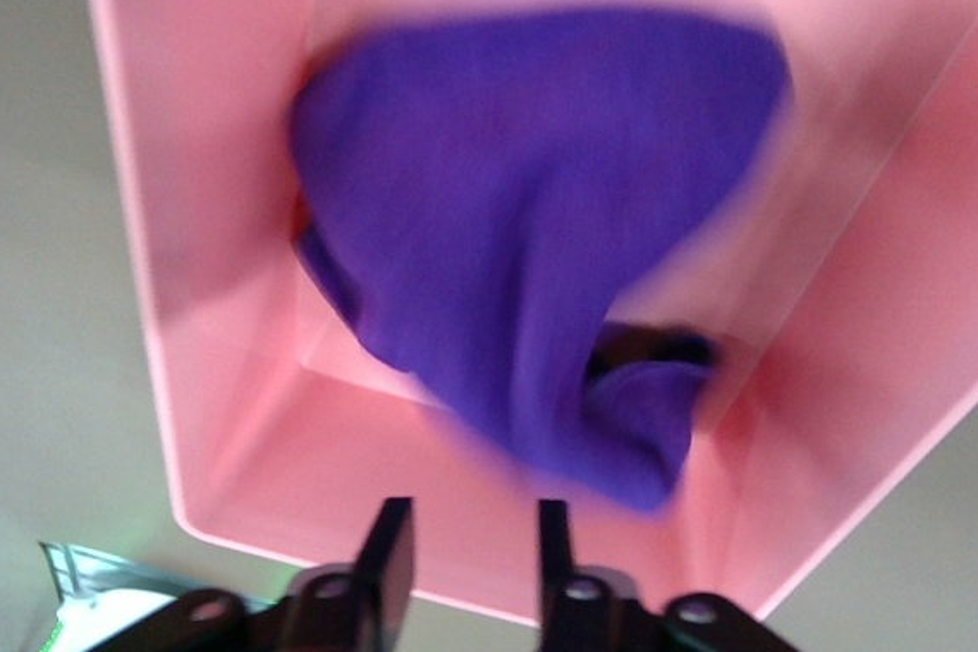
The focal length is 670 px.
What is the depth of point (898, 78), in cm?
22.9
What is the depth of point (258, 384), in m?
0.31
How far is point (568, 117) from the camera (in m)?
0.23
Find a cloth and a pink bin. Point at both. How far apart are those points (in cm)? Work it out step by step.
Cloth: at (502, 169), depth ≈ 24.4 cm
Pink bin: at (887, 269), depth ≈ 22.9 cm
Difference in the image plane ≈ 13.9 cm
Depth difference = 24.4 - 22.9 = 1.5 cm
Distance = √(difference in the image plane² + depth difference²) = √(13.9² + 1.5²) = 14.0 cm
